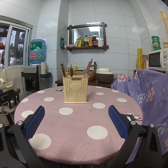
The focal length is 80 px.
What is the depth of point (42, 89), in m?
1.14
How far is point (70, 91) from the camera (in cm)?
43.8
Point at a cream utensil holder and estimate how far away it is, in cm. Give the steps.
Pixel: (76, 89)
Edge pixels: (63, 89), (87, 89)
Size in the image = 87 - 63 = 24 px
Actual size ≈ 12.9 cm
Depth = focal length × actual size / size in the image = 80 × 12.9 / 24 = 43.0 cm
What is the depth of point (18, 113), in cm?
30.1
